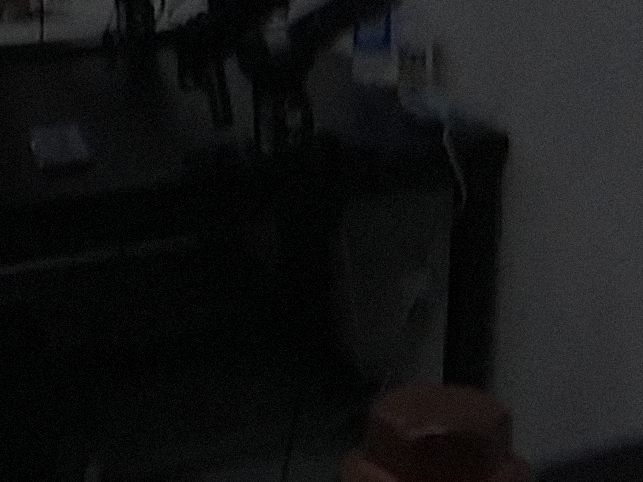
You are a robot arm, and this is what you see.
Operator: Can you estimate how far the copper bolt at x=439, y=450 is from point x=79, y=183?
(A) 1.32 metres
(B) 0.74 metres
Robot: A
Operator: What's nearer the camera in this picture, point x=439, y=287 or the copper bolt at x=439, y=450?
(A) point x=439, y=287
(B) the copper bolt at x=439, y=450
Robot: B
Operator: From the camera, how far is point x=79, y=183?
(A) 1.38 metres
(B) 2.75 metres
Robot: A
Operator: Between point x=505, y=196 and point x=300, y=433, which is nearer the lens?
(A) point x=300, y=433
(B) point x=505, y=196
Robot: B
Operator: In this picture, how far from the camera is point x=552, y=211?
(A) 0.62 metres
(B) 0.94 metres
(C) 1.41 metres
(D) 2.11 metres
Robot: C
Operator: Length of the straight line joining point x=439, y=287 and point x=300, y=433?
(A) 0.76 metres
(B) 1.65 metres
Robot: A
